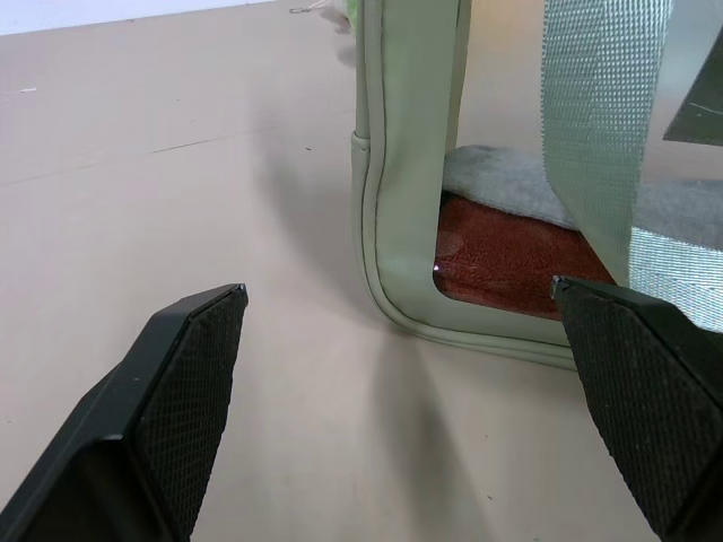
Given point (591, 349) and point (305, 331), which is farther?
point (305, 331)

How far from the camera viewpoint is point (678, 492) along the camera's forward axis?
0.063 meters

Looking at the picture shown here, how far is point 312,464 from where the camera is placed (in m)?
0.138

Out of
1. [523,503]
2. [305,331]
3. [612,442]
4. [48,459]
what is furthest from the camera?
[305,331]

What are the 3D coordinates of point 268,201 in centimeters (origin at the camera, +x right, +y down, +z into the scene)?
(-5.2, -4.0, 25.2)

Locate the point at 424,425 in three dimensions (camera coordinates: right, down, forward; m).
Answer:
(0.021, 0.051, 0.149)

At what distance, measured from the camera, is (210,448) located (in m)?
0.075

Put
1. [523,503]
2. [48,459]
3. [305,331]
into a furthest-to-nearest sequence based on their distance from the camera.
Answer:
[305,331] → [523,503] → [48,459]

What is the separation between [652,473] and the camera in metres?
0.068

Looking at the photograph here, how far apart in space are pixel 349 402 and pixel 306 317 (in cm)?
4.4

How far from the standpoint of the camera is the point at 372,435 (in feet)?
0.481

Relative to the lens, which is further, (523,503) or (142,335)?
(523,503)

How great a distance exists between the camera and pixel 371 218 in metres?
0.158

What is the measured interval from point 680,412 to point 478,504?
0.273ft

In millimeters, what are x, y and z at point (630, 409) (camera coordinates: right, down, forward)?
(45, 23, 72)

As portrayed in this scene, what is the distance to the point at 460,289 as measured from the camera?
0.564 feet

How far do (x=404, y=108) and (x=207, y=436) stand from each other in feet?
0.335

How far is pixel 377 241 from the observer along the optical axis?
0.541 feet

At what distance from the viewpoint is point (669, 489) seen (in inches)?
2.53

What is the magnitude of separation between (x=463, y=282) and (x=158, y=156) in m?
0.231

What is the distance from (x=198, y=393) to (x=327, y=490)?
77mm

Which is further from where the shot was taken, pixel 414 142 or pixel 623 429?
pixel 414 142
